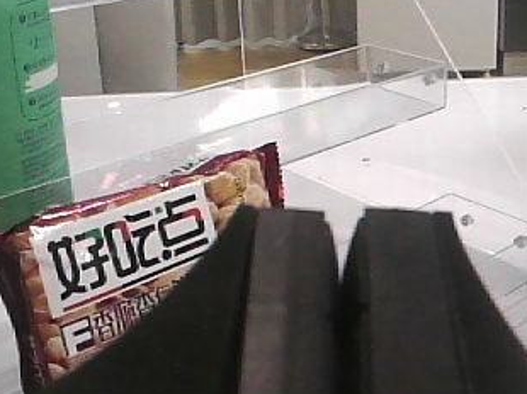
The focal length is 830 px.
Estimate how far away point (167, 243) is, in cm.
37.1
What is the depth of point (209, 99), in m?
0.524
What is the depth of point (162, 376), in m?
0.075
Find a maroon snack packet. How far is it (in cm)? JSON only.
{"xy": [89, 265], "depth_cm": 34.8}
